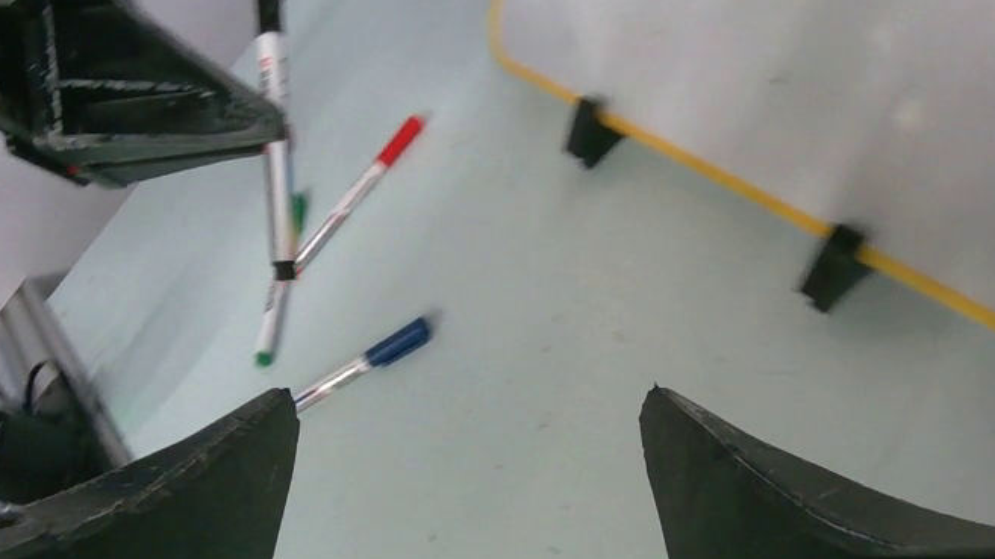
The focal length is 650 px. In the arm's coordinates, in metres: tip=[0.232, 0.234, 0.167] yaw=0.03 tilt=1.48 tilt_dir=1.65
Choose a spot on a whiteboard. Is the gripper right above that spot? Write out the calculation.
Whiteboard: at (879, 90)
Spot straight below the gripper: (658, 550)
Offset right in the image: about 0.120 m
Offset up in the image: about 0.126 m
Image right, in the arm's axes = (cos(yaw), sin(yaw)) = (cos(0.03), sin(0.03)) = (1.000, 0.030)
Image up, in the arm's axes = (-sin(yaw), cos(yaw)) = (-0.030, 1.000)
Move = offset right * image right + offset up * image up = 0.120 * (1.000, 0.030) + 0.126 * (-0.030, 1.000) = (0.116, 0.130) m
Goal = tip + move = (0.232, 0.234) + (0.116, 0.130) = (0.348, 0.364) m
Distance to move = sqrt(0.116^2 + 0.130^2) = 0.174 m
Lined up (within 0.02 m)? 0.174 >= 0.02, so no
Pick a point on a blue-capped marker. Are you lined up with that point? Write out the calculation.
Blue-capped marker: at (411, 338)
Spot straight below the gripper: (658, 550)
Offset right in the image: about -0.116 m
Offset up in the image: about 0.128 m
Image right, in the arm's axes = (cos(yaw), sin(yaw)) = (cos(0.03), sin(0.03)) = (1.000, 0.030)
Image up, in the arm's axes = (-sin(yaw), cos(yaw)) = (-0.030, 1.000)
Move = offset right * image right + offset up * image up = -0.116 * (1.000, 0.030) + 0.128 * (-0.030, 1.000) = (-0.120, 0.125) m
Goal = tip + move = (0.232, 0.234) + (-0.120, 0.125) = (0.112, 0.359) m
Distance to move = sqrt((-0.120)^2 + 0.125^2) = 0.173 m
Lined up (within 0.02 m)? 0.173 >= 0.02, so no
